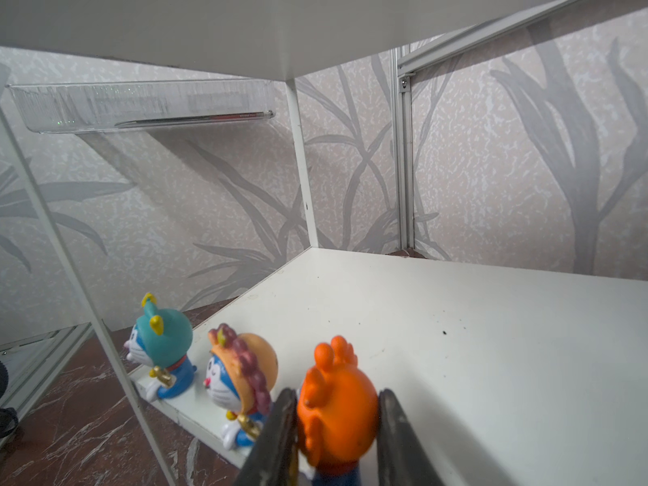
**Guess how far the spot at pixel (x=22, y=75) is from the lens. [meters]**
0.465 meters or so.

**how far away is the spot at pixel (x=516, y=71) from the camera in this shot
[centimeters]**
About 39.2 centimeters.

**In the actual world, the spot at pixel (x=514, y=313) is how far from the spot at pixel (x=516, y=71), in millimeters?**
Roughly 393 millimeters.

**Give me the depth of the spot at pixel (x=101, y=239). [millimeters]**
The camera is 560 millimeters from the spot at pixel (x=101, y=239).

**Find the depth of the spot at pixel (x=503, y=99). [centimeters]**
Roughly 41.9 centimeters.

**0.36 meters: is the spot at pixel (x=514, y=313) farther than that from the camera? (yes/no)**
no

